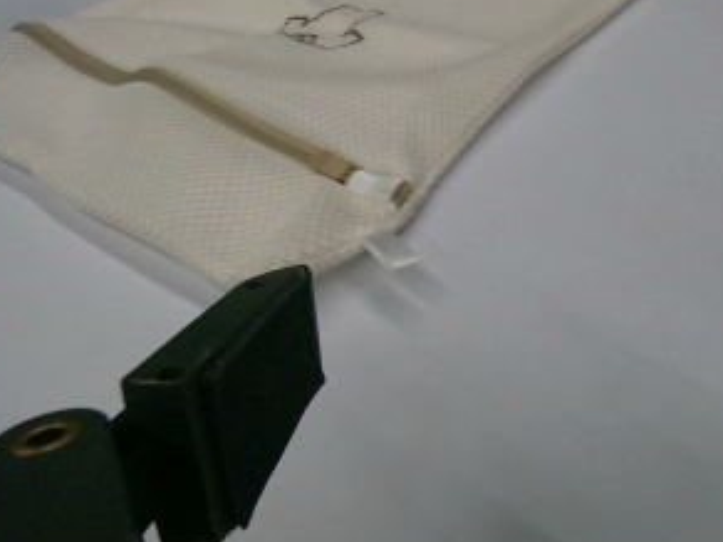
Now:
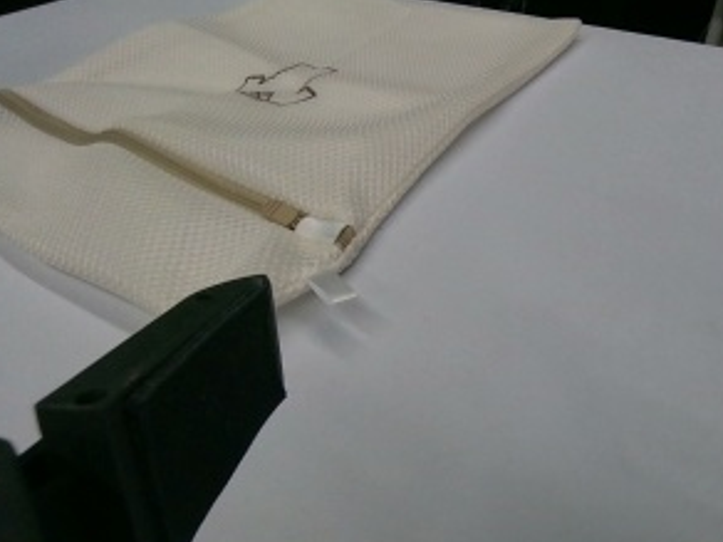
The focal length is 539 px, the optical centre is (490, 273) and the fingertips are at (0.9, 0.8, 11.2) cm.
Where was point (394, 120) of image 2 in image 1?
[451, 68]
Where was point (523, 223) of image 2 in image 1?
[593, 186]
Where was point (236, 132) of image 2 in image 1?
[280, 75]
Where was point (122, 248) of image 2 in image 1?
[161, 197]
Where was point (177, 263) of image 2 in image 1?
[220, 216]
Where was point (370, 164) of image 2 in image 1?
[427, 115]
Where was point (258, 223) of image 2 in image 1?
[307, 176]
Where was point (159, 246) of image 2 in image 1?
[201, 196]
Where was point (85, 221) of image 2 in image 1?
[121, 166]
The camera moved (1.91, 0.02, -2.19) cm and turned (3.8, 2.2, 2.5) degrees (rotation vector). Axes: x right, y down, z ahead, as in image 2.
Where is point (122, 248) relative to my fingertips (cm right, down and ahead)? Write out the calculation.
In image 1: (161, 197)
Lens distortion: small, but the point shifts too little to triangulate reliably
Estimated depth: about 22.7 cm
Right of the camera: about -15.7 cm
Down from the camera: about -1.1 cm
From the fingertips = (right, down, depth) - fingertips = (-15.7, -1.1, 22.7) - (0.9, 0.8, 11.2) = (-16.6, -1.9, 11.5) cm
Between the fingers? no
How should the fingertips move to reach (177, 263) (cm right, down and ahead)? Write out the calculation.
In image 1: (220, 216)
Lens distortion: small, but the point shifts too little to triangulate reliably
Estimated depth: about 22.1 cm
Right of the camera: about -13.0 cm
Down from the camera: about -0.4 cm
From the fingertips = (right, down, depth) - fingertips = (-13.0, -0.4, 22.1) - (0.9, 0.8, 11.2) = (-13.9, -1.2, 10.9) cm
Between the fingers? no
